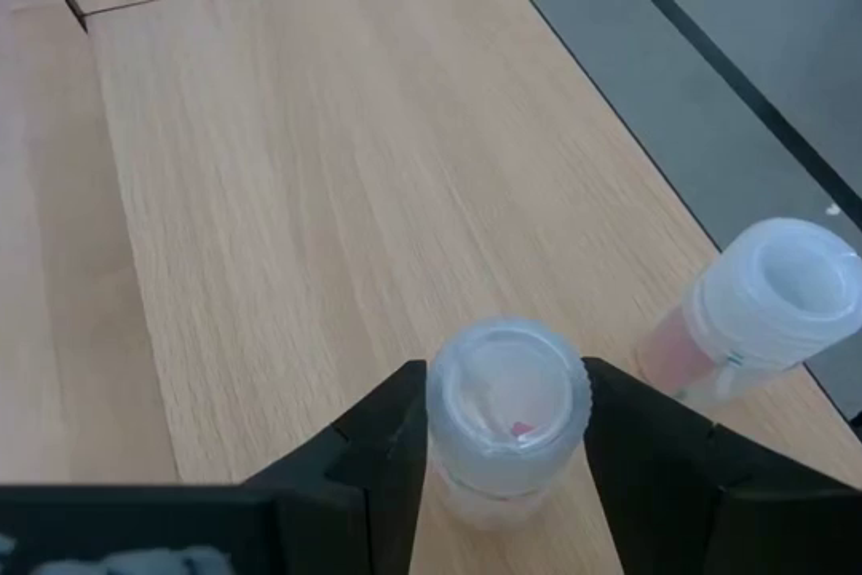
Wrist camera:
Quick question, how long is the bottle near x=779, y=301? 6.7 cm
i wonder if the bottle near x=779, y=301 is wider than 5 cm No
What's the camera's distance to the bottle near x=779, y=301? 11.3 cm
